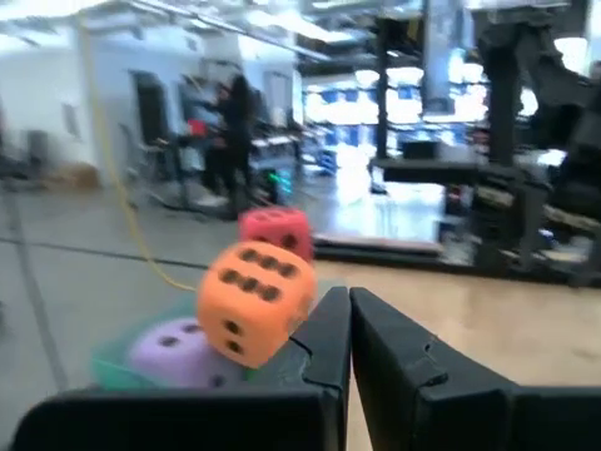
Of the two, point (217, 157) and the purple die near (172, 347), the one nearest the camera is the purple die near (172, 347).
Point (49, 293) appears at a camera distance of 268 cm.
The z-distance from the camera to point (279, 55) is 502 cm.
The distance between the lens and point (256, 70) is 504 cm.
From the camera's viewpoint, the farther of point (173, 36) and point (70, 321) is point (173, 36).
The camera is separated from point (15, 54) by 537 cm.
